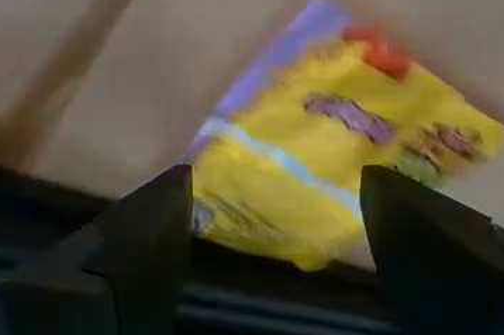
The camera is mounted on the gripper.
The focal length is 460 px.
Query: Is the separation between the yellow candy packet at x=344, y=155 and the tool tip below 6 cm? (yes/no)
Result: Yes.
